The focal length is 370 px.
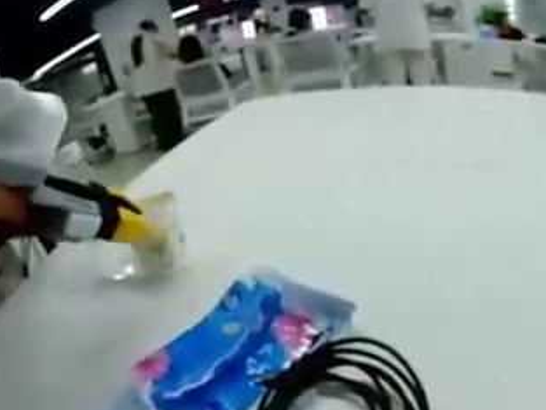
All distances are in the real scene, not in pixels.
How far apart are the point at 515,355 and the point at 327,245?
22.6 centimetres

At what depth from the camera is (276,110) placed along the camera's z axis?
1024mm

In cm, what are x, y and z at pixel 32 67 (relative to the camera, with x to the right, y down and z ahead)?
(-318.1, -209.0, 404.6)

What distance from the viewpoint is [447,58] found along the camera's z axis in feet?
8.845

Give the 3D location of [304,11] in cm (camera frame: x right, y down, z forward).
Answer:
(25.5, -156.7, 266.1)

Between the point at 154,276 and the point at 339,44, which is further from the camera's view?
the point at 339,44

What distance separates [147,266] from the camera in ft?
1.318

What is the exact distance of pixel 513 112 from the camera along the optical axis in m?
0.707

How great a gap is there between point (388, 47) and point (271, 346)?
2.779 meters

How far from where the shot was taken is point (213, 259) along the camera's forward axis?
42.2 cm

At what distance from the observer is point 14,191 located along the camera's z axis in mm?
234

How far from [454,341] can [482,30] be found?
12.162 ft

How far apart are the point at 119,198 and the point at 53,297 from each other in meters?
0.227

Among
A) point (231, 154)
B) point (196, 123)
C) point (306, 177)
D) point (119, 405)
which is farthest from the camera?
point (196, 123)

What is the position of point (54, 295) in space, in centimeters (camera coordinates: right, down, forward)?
(-30.5, 11.4, 44.1)

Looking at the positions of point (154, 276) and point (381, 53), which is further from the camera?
point (381, 53)

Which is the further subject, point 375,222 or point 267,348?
point 375,222

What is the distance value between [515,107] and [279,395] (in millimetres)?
871

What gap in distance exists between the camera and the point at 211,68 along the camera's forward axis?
2.649 meters

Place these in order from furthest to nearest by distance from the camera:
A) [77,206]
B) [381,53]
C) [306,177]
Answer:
[381,53] → [306,177] → [77,206]

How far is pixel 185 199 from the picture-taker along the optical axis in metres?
0.603

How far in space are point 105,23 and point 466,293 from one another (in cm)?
507.2

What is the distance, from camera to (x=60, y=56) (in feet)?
13.427
